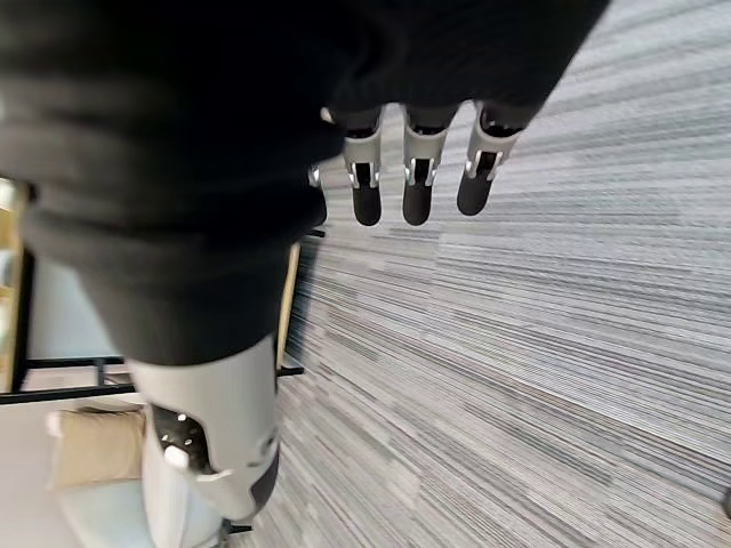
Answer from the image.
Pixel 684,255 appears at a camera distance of 50.7 centimetres.
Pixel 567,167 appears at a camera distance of 64.3 centimetres.
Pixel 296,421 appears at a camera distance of 132.3 centimetres.
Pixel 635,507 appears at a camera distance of 52.3 centimetres.
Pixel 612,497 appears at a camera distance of 54.8 centimetres.
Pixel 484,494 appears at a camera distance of 71.6 centimetres.
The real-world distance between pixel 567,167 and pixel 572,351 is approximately 32.4 centimetres.
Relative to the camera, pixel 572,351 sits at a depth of 61.4 centimetres.
